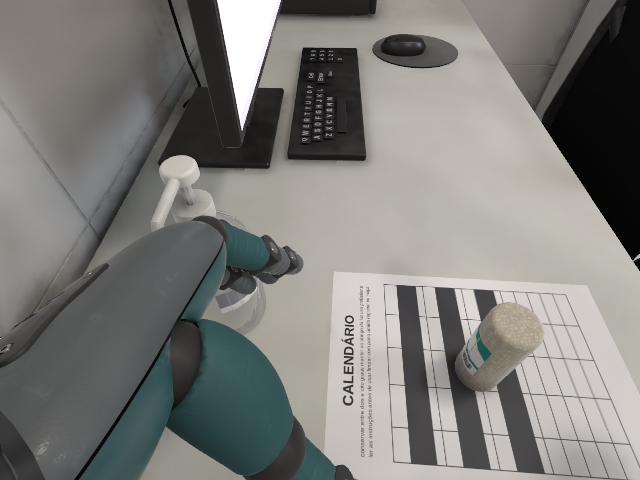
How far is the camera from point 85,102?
452 mm

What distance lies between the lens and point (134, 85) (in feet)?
1.85

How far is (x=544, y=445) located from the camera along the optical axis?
12.48 inches

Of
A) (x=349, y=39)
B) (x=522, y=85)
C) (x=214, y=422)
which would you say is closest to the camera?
(x=214, y=422)

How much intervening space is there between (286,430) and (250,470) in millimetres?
14

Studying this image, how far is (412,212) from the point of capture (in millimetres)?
502

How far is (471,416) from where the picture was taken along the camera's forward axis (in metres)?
0.33

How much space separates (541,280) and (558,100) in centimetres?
63.3

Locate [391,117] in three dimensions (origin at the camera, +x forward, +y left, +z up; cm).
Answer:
(65.9, -13.0, 22.3)

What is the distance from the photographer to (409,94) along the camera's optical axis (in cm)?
71.3

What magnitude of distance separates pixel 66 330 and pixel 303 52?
2.788ft

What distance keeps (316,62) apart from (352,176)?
36.3 cm

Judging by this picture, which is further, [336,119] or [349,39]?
[349,39]

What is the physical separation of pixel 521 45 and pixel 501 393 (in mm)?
1497

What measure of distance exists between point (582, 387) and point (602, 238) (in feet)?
0.73

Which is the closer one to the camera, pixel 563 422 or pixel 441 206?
pixel 563 422

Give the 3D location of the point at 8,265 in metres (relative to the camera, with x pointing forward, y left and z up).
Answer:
(0.348, 0.299, -0.025)

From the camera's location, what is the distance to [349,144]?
22.90 inches

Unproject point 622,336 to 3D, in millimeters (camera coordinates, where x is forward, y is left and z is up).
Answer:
(383, -320, -102)

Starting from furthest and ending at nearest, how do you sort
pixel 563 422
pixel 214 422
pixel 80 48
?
pixel 80 48 → pixel 563 422 → pixel 214 422

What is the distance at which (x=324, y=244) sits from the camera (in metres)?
0.47

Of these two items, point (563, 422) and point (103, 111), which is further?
point (103, 111)

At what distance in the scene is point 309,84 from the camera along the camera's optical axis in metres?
0.71
